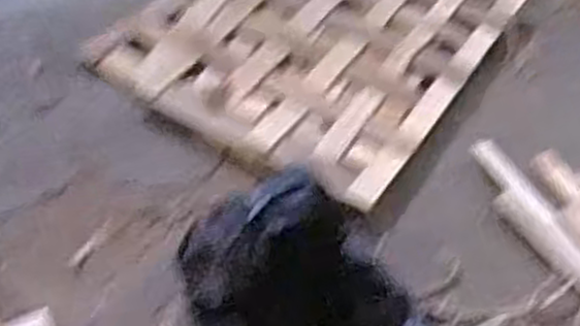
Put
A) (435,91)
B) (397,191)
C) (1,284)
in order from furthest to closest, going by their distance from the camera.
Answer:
(435,91) → (397,191) → (1,284)

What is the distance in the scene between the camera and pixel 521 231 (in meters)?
0.64

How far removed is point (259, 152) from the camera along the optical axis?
25.87 inches

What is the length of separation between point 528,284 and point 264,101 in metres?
0.26

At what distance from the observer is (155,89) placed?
0.70 meters

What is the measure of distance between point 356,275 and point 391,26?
1.257 ft

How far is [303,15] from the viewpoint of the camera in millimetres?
781

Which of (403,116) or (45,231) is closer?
(45,231)

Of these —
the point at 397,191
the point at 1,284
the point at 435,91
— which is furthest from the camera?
the point at 435,91

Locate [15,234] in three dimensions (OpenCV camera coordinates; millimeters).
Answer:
(-196, 51, 594)

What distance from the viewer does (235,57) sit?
28.93 inches

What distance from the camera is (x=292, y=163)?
650 millimetres

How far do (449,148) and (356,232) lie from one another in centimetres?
12.4

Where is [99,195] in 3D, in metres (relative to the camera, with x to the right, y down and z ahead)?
(-0.146, 0.025, 0.633)

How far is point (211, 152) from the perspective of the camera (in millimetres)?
672

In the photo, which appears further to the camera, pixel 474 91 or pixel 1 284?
pixel 474 91

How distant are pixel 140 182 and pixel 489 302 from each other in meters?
0.28

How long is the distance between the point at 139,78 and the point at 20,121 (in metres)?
0.10

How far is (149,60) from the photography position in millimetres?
713

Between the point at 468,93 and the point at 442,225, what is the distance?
0.15 m

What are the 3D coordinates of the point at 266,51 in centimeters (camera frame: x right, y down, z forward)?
(-2.1, -10.0, 73.1)

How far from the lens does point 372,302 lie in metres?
0.45
